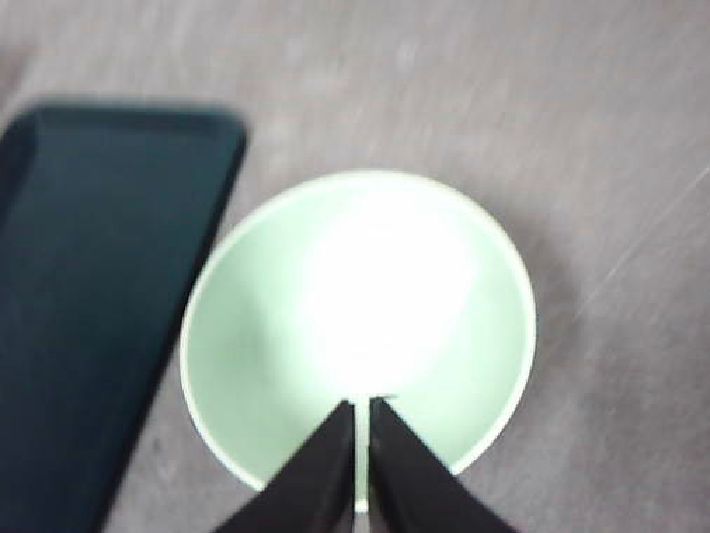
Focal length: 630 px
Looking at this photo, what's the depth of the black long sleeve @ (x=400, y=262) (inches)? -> I can't see the black long sleeve here.
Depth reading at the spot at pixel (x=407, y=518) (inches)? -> The depth is 3.2 inches.
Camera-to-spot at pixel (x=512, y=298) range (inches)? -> Estimated at 9.3 inches.
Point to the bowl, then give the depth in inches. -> (x=362, y=284), 12.1 inches
